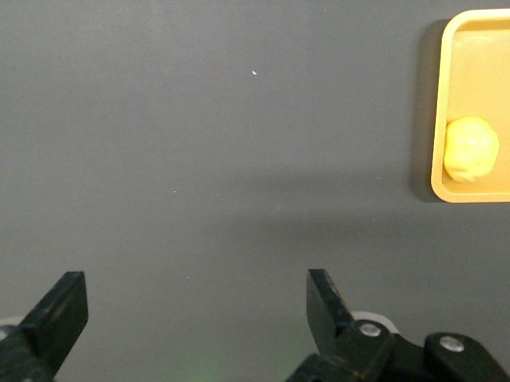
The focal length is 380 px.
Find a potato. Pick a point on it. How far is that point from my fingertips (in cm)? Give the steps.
Where the fingertips would meet: at (197, 295), depth: about 16.4 cm
Potato: at (471, 150), depth: about 50.2 cm
Forward = object depth - fingertip depth = 50.2 - 16.4 = 33.8 cm
Right of the fingertips: about 34.5 cm
Down from the fingertips: about -6.5 cm
Straight-line distance = sqrt(forward^2 + right^2 + down^2) = sqrt(33.8^2 + 34.5^2 + (-6.5)^2) = 48.7 cm
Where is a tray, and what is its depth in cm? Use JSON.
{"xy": [439, 109], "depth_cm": 51.9}
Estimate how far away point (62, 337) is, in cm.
12.8
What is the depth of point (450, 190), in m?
0.545
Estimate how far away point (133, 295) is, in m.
0.623
